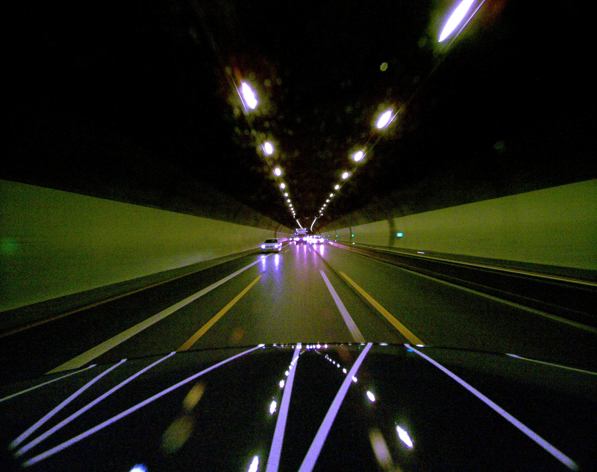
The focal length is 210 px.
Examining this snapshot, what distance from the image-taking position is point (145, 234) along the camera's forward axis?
368 inches

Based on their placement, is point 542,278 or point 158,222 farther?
point 158,222

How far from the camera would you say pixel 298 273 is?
9.53 meters

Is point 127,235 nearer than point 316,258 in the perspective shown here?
Yes

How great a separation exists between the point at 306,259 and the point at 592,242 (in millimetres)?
12338

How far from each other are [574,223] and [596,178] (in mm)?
1655

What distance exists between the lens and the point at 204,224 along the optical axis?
14609mm

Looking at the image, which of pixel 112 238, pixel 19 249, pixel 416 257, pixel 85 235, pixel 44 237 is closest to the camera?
pixel 19 249

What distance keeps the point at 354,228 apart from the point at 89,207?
37.5 metres

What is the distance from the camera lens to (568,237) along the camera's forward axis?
7.73 meters

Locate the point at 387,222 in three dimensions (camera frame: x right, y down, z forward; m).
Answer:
(10.02, -1.86, 24.03)

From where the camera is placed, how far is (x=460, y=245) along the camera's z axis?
13.0m

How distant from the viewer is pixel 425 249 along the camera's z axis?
53.9 feet

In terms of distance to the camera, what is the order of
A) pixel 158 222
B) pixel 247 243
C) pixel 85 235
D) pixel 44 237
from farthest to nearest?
pixel 247 243 → pixel 158 222 → pixel 85 235 → pixel 44 237

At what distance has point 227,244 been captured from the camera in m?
19.1

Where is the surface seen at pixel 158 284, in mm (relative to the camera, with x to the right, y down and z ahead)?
(-5208, 1713, 7720)

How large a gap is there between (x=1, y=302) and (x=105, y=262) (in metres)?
2.72

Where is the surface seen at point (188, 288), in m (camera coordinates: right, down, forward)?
(-3.82, 1.74, 7.21)

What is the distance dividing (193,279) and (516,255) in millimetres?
14401

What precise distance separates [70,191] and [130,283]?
3.71m

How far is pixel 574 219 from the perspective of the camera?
7.54 metres

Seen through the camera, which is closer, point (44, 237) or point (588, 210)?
point (44, 237)

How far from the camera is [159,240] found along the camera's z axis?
10.2 m
